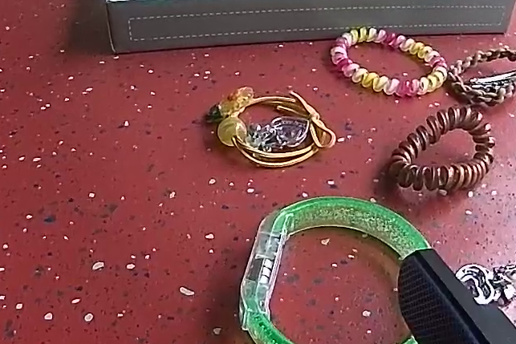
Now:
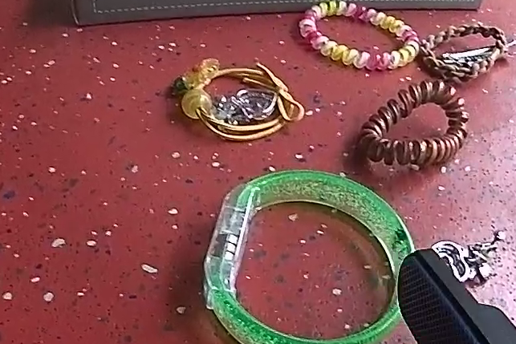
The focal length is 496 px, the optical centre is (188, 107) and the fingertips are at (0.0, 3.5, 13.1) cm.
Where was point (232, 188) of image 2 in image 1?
[266, 214]
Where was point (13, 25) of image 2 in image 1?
[50, 52]
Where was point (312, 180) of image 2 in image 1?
[344, 206]
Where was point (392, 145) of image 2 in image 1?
[421, 171]
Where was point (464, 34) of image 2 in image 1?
[491, 59]
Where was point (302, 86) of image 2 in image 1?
[334, 113]
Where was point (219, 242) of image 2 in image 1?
[255, 266]
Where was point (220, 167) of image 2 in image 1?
[255, 194]
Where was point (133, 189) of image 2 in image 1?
[171, 215]
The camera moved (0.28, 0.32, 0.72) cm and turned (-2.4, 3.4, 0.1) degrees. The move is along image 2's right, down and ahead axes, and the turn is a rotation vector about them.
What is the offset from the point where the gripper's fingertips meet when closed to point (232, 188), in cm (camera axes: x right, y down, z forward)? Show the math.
In image 1: (266, 214)
Lens distortion: small
Corrected for the turn = (266, 214) rotated by (2.4, -3.4, -0.1) degrees = (236, 192)
Shift in x = 236 − 232 = 4 px, too small to triangulate
Estimated depth ≈ 19.7 cm
Right of the camera = (x − centre x) × depth / focal length = (232 − 188) × 19.7 / 496 = 1.7 cm
Down from the camera = (y − centre y) × depth / focal length = (188 − 107) × 19.7 / 496 = 3.2 cm
From the fingertips = (right, down, depth) − fingertips = (1.7, 3.2, 19.7) − (0.0, 3.5, 13.1) = (1.7, -0.3, 6.6) cm
If I closed now, would that point be between the fingertips? no
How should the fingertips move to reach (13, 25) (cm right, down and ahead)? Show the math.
In image 1: (50, 52)
Lens distortion: too large to triangulate
Estimated depth ≈ 30.2 cm
Right of the camera ≈ -11.3 cm
Down from the camera ≈ -5.3 cm
From the fingertips = (right, down, depth) − fingertips = (-11.3, -5.3, 30.2) − (0.0, 3.5, 13.1) = (-11.3, -8.8, 17.1) cm
If I closed now, would that point be between the fingertips? no
